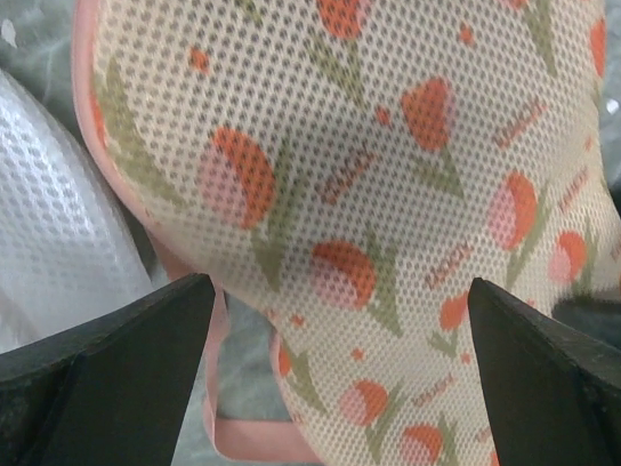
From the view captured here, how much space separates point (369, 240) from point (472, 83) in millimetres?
61

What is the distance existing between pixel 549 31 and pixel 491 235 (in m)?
0.073

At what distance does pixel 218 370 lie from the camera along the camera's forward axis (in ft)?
0.761

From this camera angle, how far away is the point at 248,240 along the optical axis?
0.507 ft

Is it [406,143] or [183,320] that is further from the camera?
[406,143]

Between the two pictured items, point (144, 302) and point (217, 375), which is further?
point (217, 375)

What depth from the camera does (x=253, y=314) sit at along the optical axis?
0.226 m

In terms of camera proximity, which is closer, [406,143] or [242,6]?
[242,6]

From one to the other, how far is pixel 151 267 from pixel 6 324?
5.4 centimetres

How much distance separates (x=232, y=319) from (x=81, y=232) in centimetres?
8.8

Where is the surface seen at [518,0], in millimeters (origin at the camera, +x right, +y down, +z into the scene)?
(67, -74, 150)

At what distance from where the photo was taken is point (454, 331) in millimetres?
199

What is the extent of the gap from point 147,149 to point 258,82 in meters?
0.035

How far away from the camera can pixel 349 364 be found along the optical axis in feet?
0.644

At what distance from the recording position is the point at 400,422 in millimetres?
224

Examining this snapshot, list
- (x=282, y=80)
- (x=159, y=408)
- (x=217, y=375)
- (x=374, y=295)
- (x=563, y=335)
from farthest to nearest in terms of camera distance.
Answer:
(x=217, y=375)
(x=374, y=295)
(x=282, y=80)
(x=159, y=408)
(x=563, y=335)

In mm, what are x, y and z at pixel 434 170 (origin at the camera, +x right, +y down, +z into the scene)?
(41, -21, 160)

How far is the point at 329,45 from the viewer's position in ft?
0.456

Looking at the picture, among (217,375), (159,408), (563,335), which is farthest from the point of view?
(217,375)

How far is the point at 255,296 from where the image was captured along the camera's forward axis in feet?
0.554

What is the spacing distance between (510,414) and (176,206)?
0.105 metres

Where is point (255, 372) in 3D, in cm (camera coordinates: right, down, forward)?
(-2.6, 6.7, 23.9)

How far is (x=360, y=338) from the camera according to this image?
185mm
